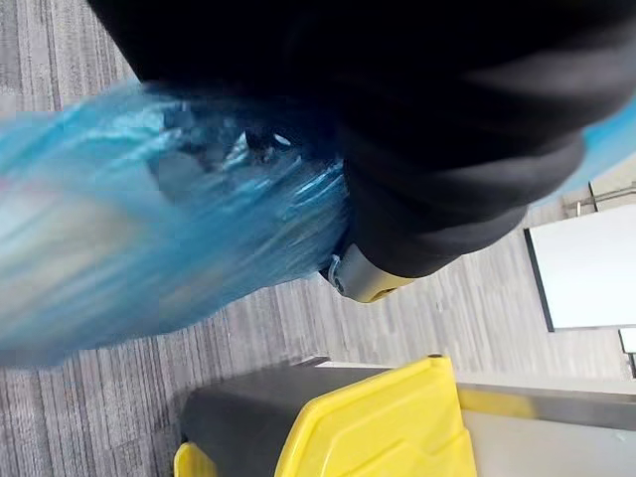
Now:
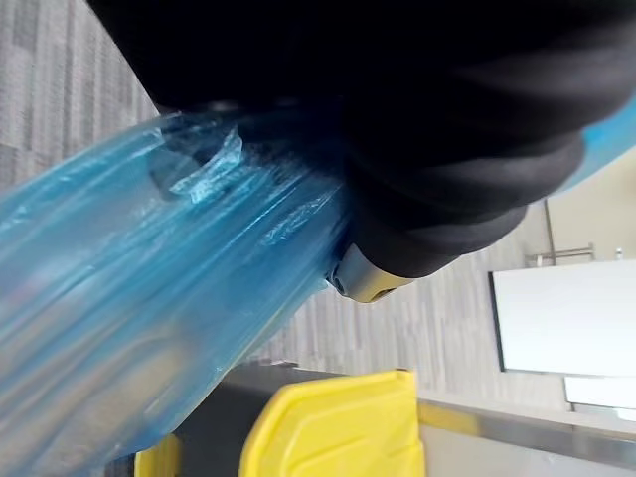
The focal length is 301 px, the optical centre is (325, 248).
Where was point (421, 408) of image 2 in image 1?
[463, 393]
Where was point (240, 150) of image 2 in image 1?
moved
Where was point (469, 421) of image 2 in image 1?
[521, 403]
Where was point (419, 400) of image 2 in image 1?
[460, 385]
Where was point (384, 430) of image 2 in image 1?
[425, 427]
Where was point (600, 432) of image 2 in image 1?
out of view
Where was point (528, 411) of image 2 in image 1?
[586, 388]
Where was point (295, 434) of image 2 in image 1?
[326, 451]
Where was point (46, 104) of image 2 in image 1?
hidden
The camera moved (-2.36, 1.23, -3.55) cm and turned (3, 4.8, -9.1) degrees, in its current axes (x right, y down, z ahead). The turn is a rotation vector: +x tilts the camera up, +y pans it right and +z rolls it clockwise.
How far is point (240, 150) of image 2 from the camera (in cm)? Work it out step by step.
Match in image 1: it moved, so can't triangulate
Depth by eye ≈ 8.0 cm
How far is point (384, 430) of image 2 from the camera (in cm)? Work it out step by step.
Match in image 1: (425, 427)
Lens distortion: small
Corrected for the turn = (425, 427) rotated by (-3, -4.8, 9.1) degrees = (370, 457)
Parallax in y = 457 - 430 = 27 px
Pixels from centre = 457 - 248 = 209 px
Depth = (focal length × move down - pixels from centre × move ahead) / parallax = (301 × 1.23 - 209 × (-3.55)) / 27 = (370.23 - (-741.95)) / 27 = 1112.18 / 27 = 41.2 cm
